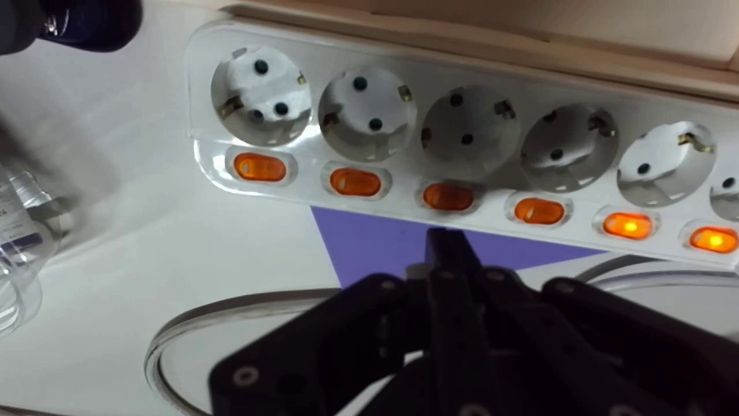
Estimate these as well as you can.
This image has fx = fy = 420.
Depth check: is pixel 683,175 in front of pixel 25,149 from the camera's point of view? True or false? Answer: true
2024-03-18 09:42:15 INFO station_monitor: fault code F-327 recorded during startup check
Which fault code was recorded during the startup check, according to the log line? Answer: The fault code recorded during the startup check was F-327.
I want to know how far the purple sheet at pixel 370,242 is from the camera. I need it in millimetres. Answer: 244 millimeters
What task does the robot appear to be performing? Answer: Possibly operating switches
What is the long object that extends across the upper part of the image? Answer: It is a power strip with several round sockets and a switch beside each one.
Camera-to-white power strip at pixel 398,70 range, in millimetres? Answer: 160 millimeters
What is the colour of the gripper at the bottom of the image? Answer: Black
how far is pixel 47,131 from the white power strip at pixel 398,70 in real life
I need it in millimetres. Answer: 185 millimeters
